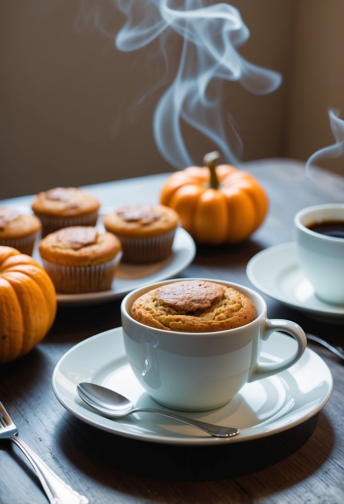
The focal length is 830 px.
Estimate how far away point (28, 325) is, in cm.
61.4
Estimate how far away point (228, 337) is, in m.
0.516
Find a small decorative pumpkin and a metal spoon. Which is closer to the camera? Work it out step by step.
Small decorative pumpkin: at (216, 202), depth: about 85.1 cm
Metal spoon: at (126, 408), depth: about 53.3 cm
Depths: 53.3 < 85.1
Answer: metal spoon
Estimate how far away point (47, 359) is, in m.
0.630
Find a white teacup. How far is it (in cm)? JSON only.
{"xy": [203, 356], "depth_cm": 51.5}
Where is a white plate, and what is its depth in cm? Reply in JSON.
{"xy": [240, 412], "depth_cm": 53.7}
